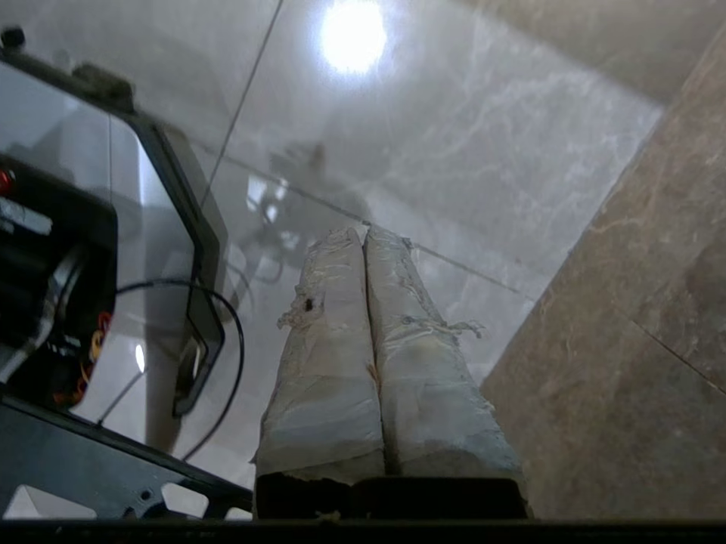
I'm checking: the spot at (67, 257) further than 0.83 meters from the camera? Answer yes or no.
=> No
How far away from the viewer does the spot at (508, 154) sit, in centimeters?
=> 73.8 centimeters
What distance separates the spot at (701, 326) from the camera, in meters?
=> 0.538 meters
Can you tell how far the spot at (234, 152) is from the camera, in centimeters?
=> 71.2 centimeters
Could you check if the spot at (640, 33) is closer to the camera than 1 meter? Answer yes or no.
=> Yes
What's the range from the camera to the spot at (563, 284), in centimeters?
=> 79.2 centimeters
